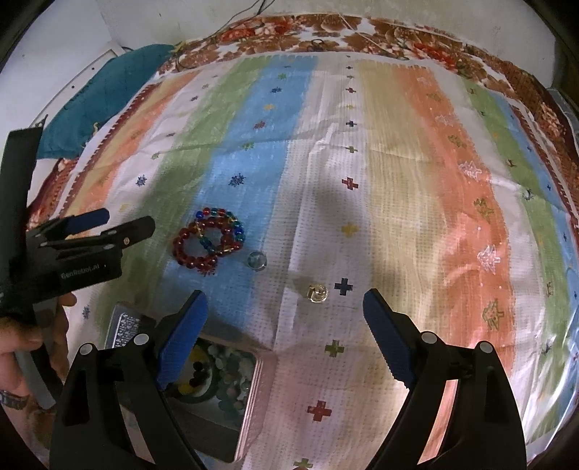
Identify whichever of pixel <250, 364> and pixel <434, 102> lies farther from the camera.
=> pixel <434, 102>
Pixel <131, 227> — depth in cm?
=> 13.6cm
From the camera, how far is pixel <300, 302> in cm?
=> 19.7cm
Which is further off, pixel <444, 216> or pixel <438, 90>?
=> pixel <438, 90>
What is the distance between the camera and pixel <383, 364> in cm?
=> 15.6cm
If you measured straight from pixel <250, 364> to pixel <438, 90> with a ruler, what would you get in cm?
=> 59.6cm
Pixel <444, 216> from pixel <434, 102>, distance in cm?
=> 28.9cm
